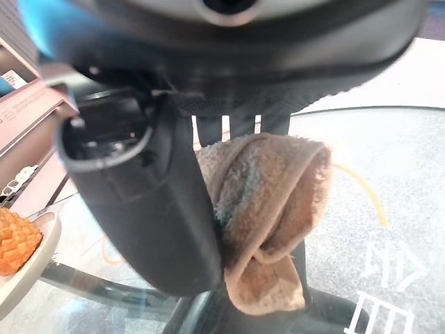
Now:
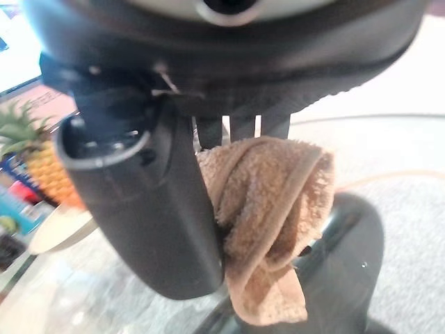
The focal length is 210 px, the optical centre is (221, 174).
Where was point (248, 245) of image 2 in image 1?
moved
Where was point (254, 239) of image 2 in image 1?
moved
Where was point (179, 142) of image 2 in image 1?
on the gripper
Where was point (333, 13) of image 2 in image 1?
on the gripper
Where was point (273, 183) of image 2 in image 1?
moved
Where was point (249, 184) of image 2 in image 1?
moved
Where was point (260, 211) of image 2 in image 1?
moved
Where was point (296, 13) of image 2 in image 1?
on the gripper
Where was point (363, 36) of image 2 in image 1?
on the gripper
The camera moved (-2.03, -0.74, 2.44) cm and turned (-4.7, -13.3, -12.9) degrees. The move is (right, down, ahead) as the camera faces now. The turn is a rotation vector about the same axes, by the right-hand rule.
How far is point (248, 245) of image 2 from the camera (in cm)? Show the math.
Match in image 1: it moved, so can't triangulate
Estimated depth: about 7.8 cm
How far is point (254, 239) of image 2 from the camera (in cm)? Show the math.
Match in image 1: it moved, so can't triangulate
Estimated depth: about 7.7 cm
